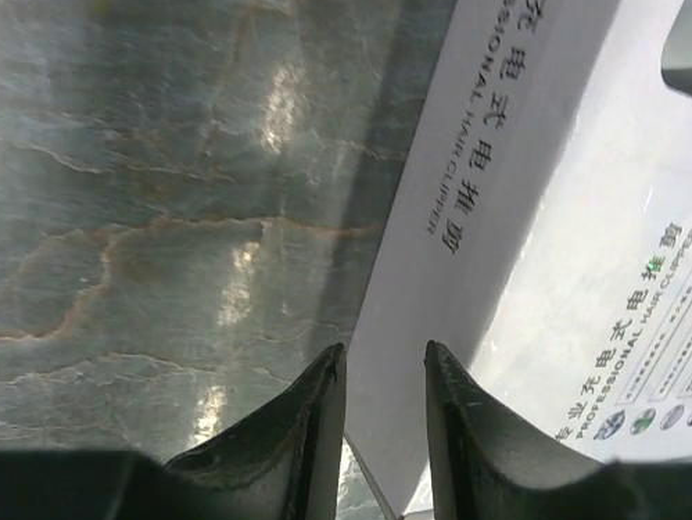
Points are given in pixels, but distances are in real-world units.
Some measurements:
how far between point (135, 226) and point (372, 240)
7.6 cm
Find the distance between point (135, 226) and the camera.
15.8 cm
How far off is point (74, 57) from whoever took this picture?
13.5 cm
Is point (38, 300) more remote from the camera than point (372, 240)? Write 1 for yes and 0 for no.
0
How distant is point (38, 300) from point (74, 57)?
6.7 cm
